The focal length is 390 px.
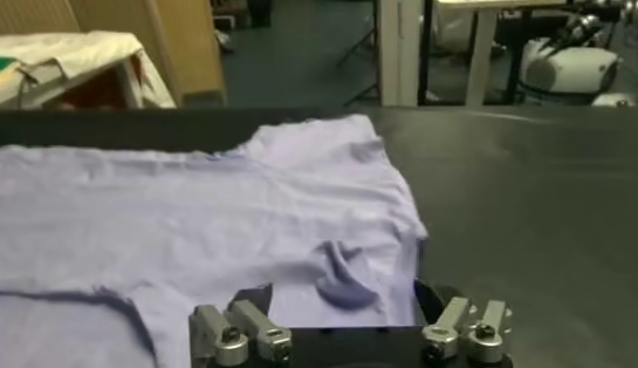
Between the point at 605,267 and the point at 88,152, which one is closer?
the point at 605,267

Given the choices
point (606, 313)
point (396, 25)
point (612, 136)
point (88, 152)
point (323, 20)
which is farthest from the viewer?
point (323, 20)

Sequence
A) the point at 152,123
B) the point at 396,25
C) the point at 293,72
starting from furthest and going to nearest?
1. the point at 293,72
2. the point at 396,25
3. the point at 152,123

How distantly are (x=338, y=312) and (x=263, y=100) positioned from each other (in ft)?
8.819

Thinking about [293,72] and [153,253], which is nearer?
[153,253]

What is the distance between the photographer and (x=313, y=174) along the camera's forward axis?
16.86 inches

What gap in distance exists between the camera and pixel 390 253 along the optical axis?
31.4 centimetres

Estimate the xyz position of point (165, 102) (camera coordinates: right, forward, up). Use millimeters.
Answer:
(-510, 1301, 269)

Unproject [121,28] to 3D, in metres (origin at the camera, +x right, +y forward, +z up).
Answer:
(-1.076, 2.140, 0.842)

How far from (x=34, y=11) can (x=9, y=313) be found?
2402 millimetres

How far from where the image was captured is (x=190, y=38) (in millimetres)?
2551

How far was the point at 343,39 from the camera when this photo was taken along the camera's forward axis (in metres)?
4.049

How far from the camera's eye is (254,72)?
3401mm

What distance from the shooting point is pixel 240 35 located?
14.923 feet

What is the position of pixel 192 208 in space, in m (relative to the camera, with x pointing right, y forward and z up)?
(-0.130, 0.397, -0.025)

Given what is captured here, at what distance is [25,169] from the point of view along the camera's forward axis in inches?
19.49

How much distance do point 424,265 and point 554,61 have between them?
2537mm

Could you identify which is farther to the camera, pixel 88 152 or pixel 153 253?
pixel 88 152

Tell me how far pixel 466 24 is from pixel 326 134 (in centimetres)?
307.5

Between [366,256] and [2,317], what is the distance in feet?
0.948

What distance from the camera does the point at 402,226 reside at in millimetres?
336

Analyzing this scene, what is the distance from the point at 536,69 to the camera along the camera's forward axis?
241.1 centimetres

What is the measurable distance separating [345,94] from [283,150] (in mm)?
2413
